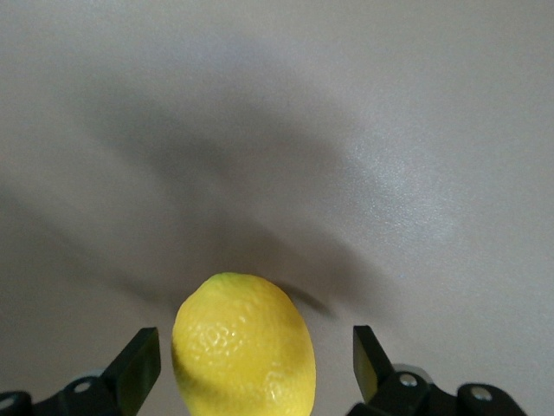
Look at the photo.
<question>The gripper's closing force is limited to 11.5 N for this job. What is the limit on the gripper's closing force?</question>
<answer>The closing force is limited to 11.5 N.</answer>
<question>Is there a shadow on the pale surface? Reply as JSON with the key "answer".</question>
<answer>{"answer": "yes"}</answer>
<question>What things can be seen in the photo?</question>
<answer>A lemon, two gripper fingers and a plain pale surface are in view.</answer>
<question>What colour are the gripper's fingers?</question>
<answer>Mostly black</answer>
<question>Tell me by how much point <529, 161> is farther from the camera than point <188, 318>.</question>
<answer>2.2 centimeters</answer>
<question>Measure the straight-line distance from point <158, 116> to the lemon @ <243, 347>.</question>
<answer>11.6 centimeters</answer>
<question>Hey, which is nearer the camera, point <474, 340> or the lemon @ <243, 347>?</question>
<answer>the lemon @ <243, 347></answer>
